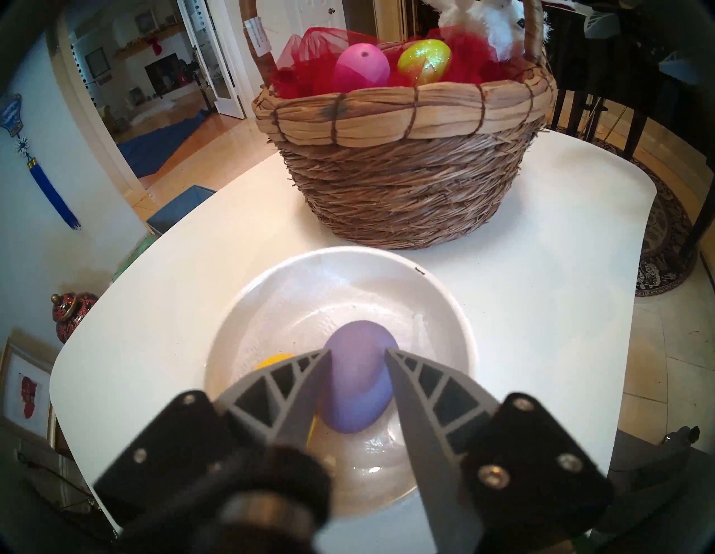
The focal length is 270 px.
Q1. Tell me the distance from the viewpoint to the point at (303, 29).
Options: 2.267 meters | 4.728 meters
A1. 2.267 meters

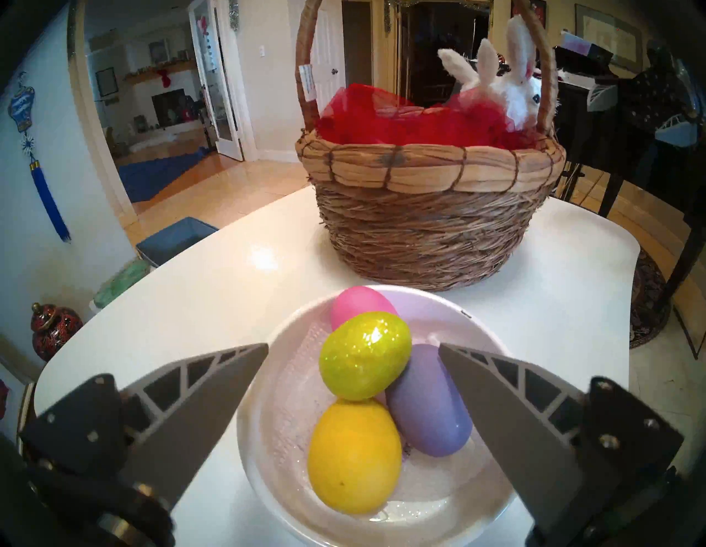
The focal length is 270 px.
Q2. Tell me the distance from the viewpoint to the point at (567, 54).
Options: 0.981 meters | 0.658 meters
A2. 0.981 meters

